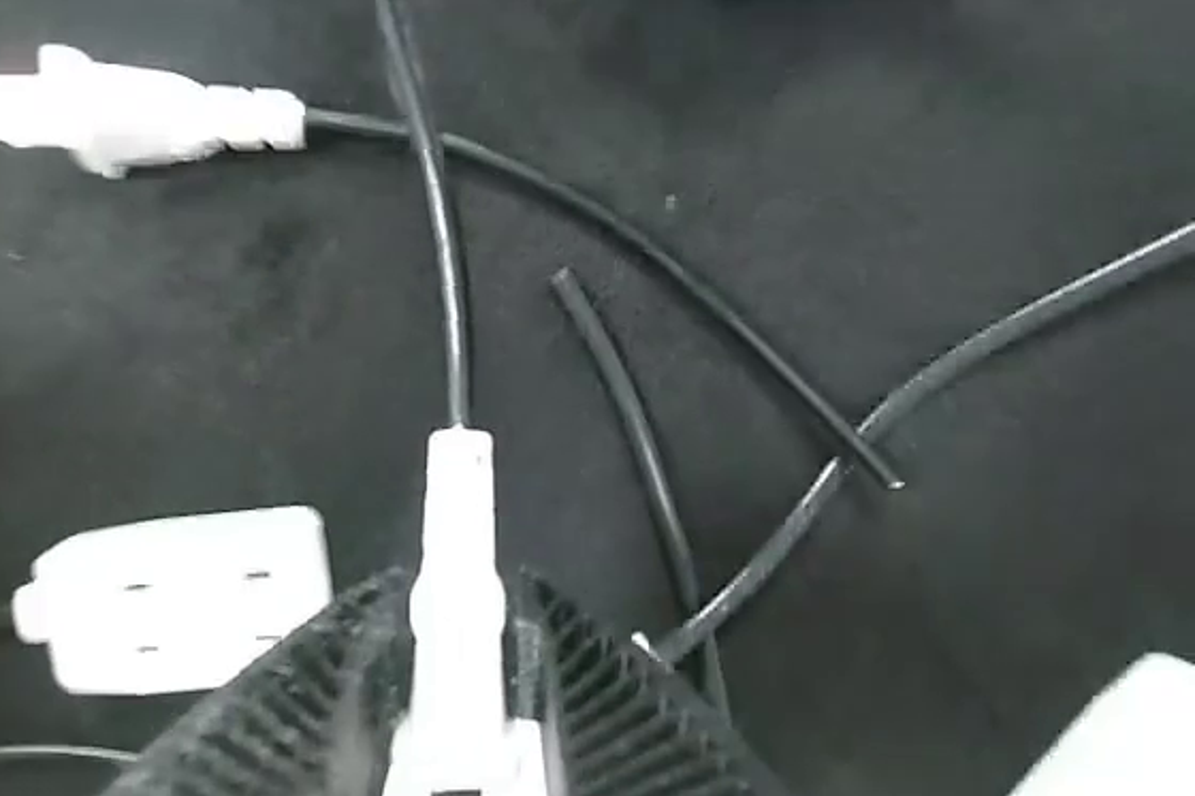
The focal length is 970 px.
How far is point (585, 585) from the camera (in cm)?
18.9
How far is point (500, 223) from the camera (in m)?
0.176
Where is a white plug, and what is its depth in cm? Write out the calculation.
Location: (120, 118)
Edge pixels: (115, 176), (137, 69)
Size in pixels = √((137 - 115)² + (176 - 69)²) = 109 px
Actual size ≈ 1.9 cm
Distance = focal length · actual size / size in pixels = 970 · 1.9 / 109 = 16.9 cm
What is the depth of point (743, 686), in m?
0.193
